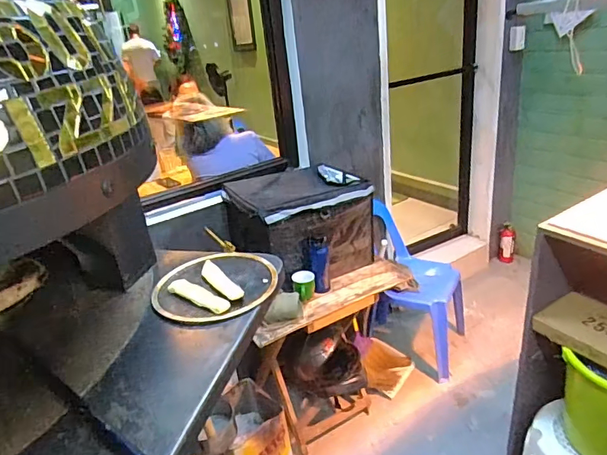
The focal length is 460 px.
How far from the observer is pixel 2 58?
0.466 m

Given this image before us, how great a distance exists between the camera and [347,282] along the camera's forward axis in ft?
5.869

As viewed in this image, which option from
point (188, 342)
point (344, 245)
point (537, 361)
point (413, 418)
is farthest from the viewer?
point (413, 418)

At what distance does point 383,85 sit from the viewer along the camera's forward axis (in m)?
2.128

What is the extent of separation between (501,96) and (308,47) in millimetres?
1318

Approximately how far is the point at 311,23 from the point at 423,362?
169.8 cm

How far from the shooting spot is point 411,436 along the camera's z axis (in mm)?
1927

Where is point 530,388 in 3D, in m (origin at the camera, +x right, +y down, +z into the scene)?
(0.703, 0.499, 1.433)

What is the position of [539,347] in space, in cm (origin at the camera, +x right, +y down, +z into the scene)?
(70.8, 36.1, 139.3)

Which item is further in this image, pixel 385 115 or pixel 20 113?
pixel 385 115

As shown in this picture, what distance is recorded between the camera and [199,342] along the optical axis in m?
0.784

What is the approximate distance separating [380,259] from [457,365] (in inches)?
29.58

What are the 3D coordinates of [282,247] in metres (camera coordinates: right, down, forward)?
(-0.075, 0.071, 1.661)

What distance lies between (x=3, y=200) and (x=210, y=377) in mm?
386

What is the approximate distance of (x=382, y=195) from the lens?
2.335m

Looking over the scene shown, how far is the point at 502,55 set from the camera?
8.327ft

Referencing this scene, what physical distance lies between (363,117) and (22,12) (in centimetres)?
176.4

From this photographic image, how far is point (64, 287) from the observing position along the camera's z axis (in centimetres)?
94.5

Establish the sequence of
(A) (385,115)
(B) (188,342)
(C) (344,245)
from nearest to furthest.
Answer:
1. (B) (188,342)
2. (C) (344,245)
3. (A) (385,115)

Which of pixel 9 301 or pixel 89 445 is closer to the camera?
pixel 89 445

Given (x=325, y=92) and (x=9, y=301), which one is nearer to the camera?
(x=9, y=301)

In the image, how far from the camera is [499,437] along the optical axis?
1822 mm

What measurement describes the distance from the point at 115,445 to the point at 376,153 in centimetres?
182.0
